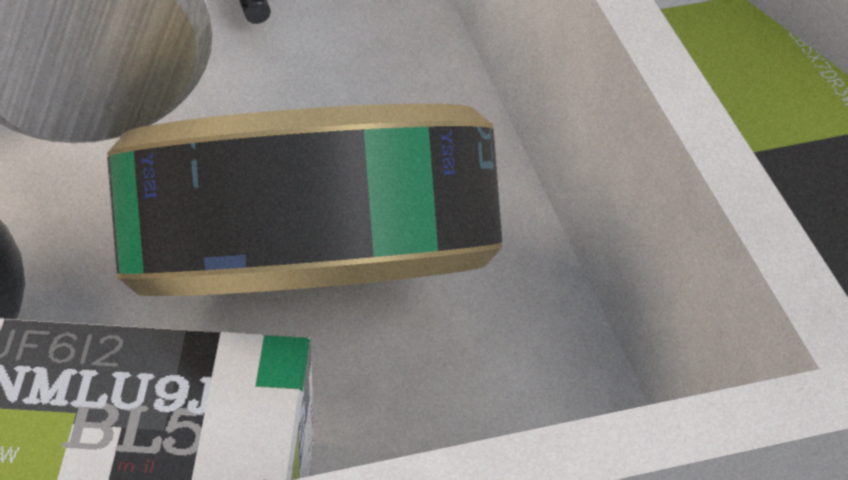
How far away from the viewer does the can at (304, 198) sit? 27.2 centimeters
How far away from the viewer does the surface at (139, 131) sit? 29.0 centimeters
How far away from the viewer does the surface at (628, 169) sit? 31.4 centimeters
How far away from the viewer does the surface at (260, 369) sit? 28.3 centimeters
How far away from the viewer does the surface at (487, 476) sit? 22.5 centimeters
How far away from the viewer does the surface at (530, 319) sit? 34.4 centimeters
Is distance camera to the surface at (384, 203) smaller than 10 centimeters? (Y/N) N
